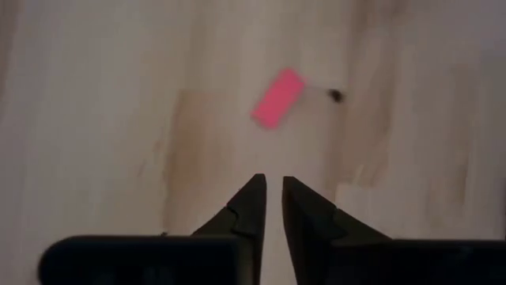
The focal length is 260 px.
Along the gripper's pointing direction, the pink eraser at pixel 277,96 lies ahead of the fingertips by 4.5 inches.
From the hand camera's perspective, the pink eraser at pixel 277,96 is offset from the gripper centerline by 0.8 inches up.
